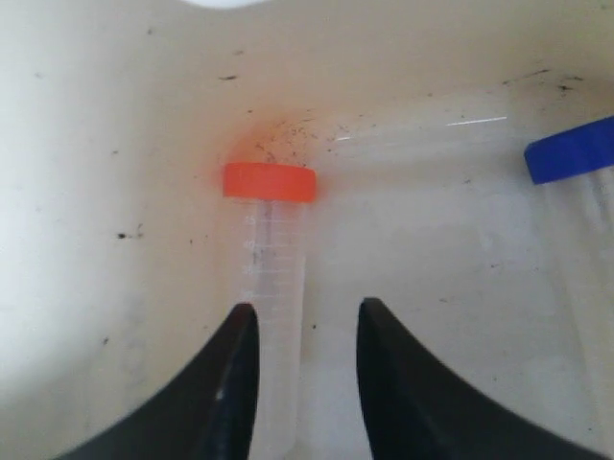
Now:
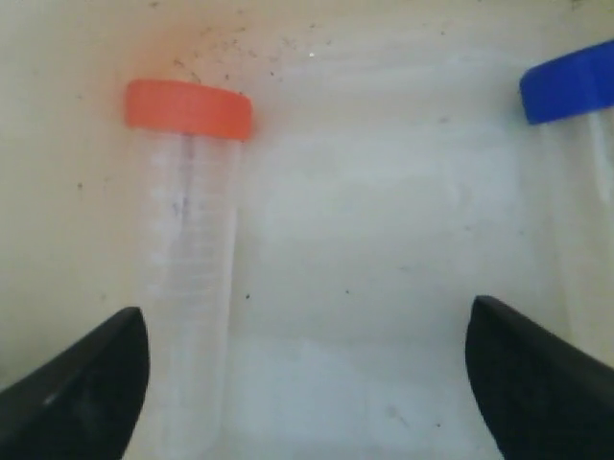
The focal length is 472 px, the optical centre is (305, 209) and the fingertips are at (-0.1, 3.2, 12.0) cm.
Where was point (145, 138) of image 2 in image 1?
[235, 204]
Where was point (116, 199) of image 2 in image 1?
[217, 250]
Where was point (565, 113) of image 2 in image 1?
[563, 175]
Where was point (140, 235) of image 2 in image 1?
[234, 277]
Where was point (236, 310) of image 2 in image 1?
[305, 337]
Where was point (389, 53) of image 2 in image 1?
[421, 132]
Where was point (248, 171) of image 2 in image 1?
[314, 226]
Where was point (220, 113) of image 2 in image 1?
[292, 184]
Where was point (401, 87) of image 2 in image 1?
[432, 157]
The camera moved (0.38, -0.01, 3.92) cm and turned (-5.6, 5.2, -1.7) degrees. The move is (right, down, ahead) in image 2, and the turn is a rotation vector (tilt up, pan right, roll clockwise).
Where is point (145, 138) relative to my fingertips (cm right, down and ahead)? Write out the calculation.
In image 1: (235, 204)
Lens distortion: small
With the camera's turn undone = (235, 204) rotated by (5.6, -5.2, 1.7) degrees = (191, 154)
Parallax in x = 191 - 145 = 46 px
Pixels from centre = 191 - 305 = -114 px
Depth = (focal length * move right - pixels from centre * move ahead) / parallax = (472 * 0.38 - (-114) * 3.92) / 46 = (179.36 - (-446.88)) / 46 = 626.24 / 46 = 13.6 cm
Right of the camera = (x - centre x) * depth / focal length = (145 - 305) * 13.6 / 472 = -4.6 cm
Down from the camera = (y - centre y) * depth / focal length = (138 - 209) * 13.6 / 472 = -2.0 cm
Offset = (right, down, depth) - fingertips = (-4.6, -2.0, 13.6) - (-0.1, 3.2, 12.0) = (-4.5, -5.2, 1.6) cm
Would closing now pinch that exact spot? no
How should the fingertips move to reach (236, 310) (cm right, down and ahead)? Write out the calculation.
In image 1: (305, 337)
Lens distortion: small
With the camera's turn undone = (305, 337) rotated by (5.6, -5.2, 1.7) degrees = (259, 288)
Parallax in x = 259 - 236 = 23 px
Pixels from centre = 259 - 305 = -46 px
Depth = (focal length * move right - pixels from centre * move ahead) / parallax = (472 * 0.38 - (-46) * 3.92) / 23 = (179.36 - (-180.32)) / 23 = 359.68 / 23 = 15.6 cm
Right of the camera = (x - centre x) * depth / focal length = (236 - 305) * 15.6 / 472 = -2.3 cm
Down from the camera = (y - centre y) * depth / focal length = (310 - 209) * 15.6 / 472 = 3.3 cm
Offset = (right, down, depth) - fingertips = (-2.3, 3.3, 15.6) - (-0.1, 3.2, 12.0) = (-2.2, 0.1, 3.6) cm
Would closing now pinch that exact spot? no
